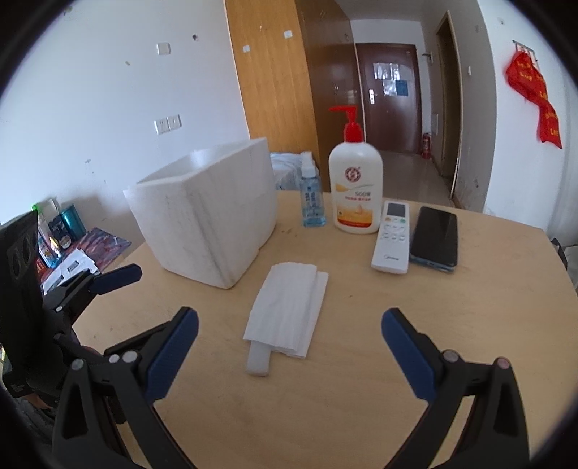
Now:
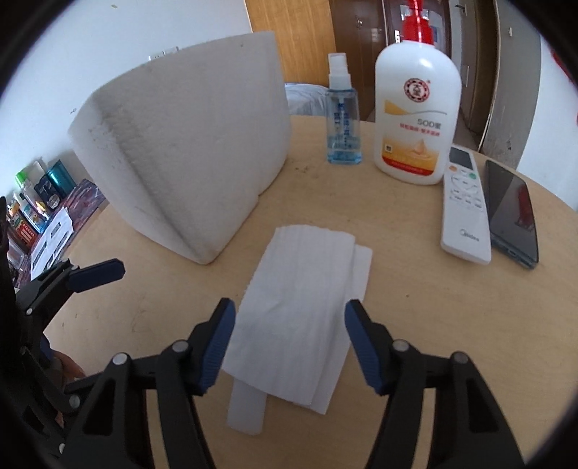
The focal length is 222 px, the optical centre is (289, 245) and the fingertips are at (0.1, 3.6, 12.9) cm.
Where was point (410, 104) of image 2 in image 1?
[350, 183]
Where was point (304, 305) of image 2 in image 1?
[289, 302]
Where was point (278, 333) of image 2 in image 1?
[275, 315]
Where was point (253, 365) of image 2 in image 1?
[262, 332]
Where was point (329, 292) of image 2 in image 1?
[302, 294]
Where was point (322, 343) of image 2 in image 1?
[300, 318]
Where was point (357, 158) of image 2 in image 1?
[322, 222]
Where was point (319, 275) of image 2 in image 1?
[297, 286]
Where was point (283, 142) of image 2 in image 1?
[273, 214]
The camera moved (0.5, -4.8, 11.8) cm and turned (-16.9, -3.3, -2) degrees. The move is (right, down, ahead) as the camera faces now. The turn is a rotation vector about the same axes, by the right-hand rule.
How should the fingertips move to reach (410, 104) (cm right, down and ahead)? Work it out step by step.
Same point in image 1: (350, 183)
Lens distortion: too large to triangulate
Depth by eye ≈ 13.8 cm
Right of the camera ≈ 10.2 cm
Down from the camera ≈ -12.0 cm
From the fingertips = (right, down, depth) − fingertips = (10.2, -12.0, 13.8) − (0.1, 3.6, 12.9) = (10.1, -15.6, 0.9) cm
Between the fingers? no
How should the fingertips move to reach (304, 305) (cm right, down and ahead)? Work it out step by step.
Same point in image 1: (289, 302)
Lens distortion: small
Corrected for the turn = (289, 302) rotated by (16.9, 3.3, 2) degrees = (301, 236)
Parallax in y = 236 − 305 = -69 px
Pixels from centre = 236 − 245 = -9 px
Depth = (focal length × move down − pixels from centre × move ahead) ÷ parallax = (222 × (-4.8) − (-9) × 11.8) ÷ (-69) = (-1065.6 − (-106.2)) ÷ (-69) = -959.4 ÷ (-69) = 13.9 cm
Right of the camera = (x − centre x) × depth ÷ focal length = (304 − 289) × 13.9 ÷ 222 = 0.9 cm
Down from the camera = (y − centre y) × depth ÷ focal length = (305 − 245) × 13.9 ÷ 222 = 3.8 cm
From the fingertips = (right, down, depth) − fingertips = (0.9, 3.8, 13.9) − (0.1, 3.6, 12.9) = (0.8, 0.2, 1.0) cm
Between the fingers? maybe
